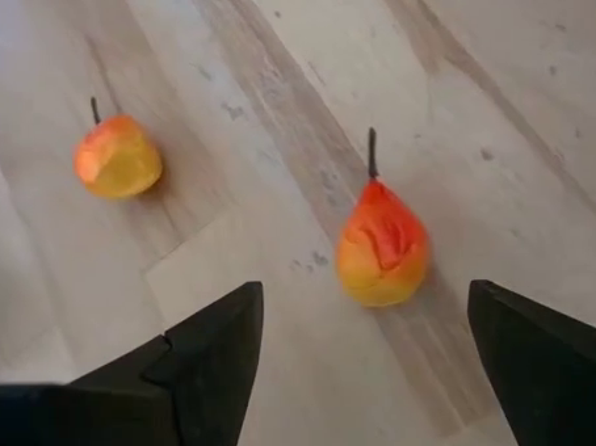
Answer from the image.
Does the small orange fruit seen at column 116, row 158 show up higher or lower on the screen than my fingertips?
higher
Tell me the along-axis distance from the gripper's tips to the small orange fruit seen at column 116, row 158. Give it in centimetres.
5 cm
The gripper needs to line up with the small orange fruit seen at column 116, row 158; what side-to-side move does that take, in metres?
0.08 m to the left
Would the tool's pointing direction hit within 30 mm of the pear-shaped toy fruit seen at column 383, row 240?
yes
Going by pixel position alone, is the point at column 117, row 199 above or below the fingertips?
above
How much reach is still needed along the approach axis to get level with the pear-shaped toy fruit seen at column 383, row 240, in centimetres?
1 cm
